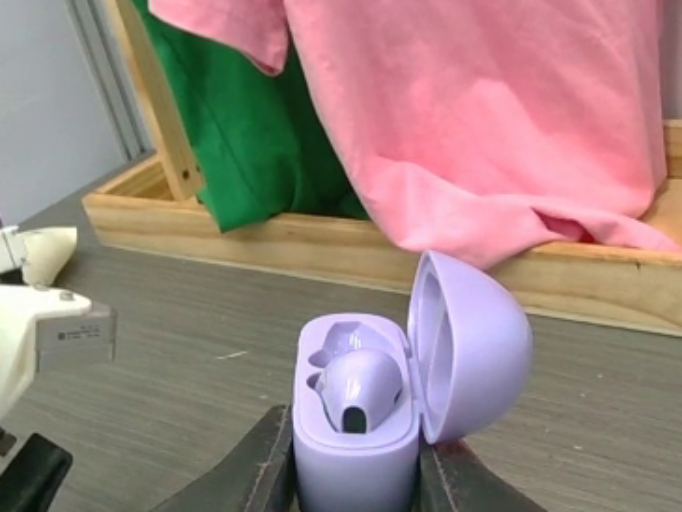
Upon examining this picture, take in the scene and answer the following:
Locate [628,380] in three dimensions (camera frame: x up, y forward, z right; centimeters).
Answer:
(-7.4, 42.7, 17.2)

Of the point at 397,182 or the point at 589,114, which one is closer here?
the point at 397,182

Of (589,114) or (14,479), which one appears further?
(589,114)

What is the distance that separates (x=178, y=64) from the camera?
55.8cm

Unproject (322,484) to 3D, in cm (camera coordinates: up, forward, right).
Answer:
(-3.5, 11.0, -0.3)

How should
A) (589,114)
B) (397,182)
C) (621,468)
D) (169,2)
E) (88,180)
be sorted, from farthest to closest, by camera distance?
1. (88,180)
2. (589,114)
3. (397,182)
4. (169,2)
5. (621,468)

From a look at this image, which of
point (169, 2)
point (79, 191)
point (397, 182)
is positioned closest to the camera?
point (169, 2)

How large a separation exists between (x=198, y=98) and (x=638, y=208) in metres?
0.345

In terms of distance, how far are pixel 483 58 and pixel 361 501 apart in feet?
1.551

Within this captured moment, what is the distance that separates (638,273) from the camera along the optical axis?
1.467 ft

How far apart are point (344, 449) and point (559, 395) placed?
35.0cm

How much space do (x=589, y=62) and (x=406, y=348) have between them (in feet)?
1.477

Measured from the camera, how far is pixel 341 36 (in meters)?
0.459

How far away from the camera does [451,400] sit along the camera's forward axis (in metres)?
0.105

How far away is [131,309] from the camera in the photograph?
2.034 ft

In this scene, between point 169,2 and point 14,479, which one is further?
point 169,2

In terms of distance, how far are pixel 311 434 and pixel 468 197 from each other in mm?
394

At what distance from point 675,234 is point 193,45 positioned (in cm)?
38.4

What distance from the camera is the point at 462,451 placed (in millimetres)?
114

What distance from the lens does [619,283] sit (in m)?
0.457

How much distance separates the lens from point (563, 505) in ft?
1.167

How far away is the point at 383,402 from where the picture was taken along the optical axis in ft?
0.373

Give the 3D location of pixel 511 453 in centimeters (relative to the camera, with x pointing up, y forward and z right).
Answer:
(-10.9, 39.4, 9.4)
